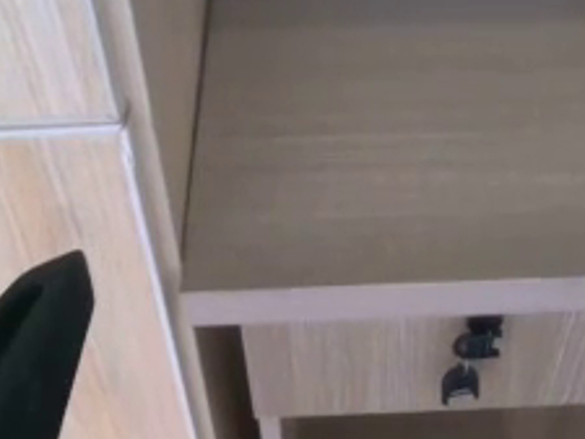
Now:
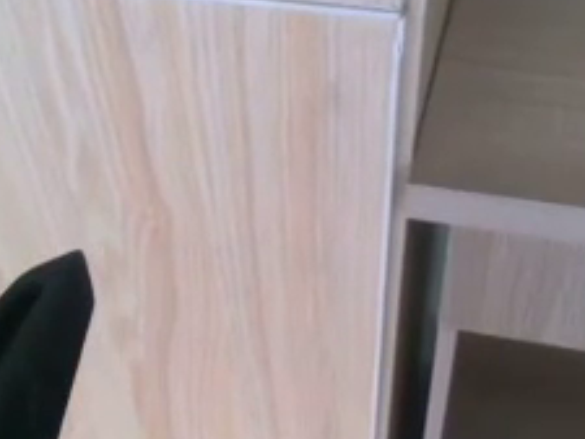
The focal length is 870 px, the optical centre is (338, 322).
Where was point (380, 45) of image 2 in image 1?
[107, 159]
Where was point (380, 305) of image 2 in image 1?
[187, 413]
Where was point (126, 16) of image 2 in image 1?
out of view
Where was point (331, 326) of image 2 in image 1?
out of view
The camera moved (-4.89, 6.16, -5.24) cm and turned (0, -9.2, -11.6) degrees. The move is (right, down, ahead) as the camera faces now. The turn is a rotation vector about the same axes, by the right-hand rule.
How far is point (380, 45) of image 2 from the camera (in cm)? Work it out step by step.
In image 1: (107, 159)
Lens distortion: small
Without the rotation = (107, 159) rotated by (0, 9.2, 11.6) degrees = (287, 135)
Shift in x = 287 − 380 = -93 px
Pixels from centre = 287 − 338 = -51 px
Depth = (focal length × move right − pixels from centre × move ahead) ÷ shift = (870 × (-4.89) − (-51) × (-5.24)) ÷ (-93) = (-4254.3 − 267.24) ÷ (-93) = -4521.54 ÷ (-93) = 48.6 cm
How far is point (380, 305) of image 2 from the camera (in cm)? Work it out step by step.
In image 1: (187, 413)
Lens distortion: small
Without the rotation = (187, 413) rotated by (0, 9.2, 11.6) degrees = (312, 394)
Shift in y = 394 − 305 = 89 px
Pixels from centre = 394 − 322 = 72 px
Depth = (focal length × move down − pixels from centre × move ahead) ÷ shift = (870 × 6.16 − 72 × (-5.24)) ÷ 89 = (5359.2 − (-377.28)) ÷ 89 = 5736.48 ÷ 89 = 64.5 cm
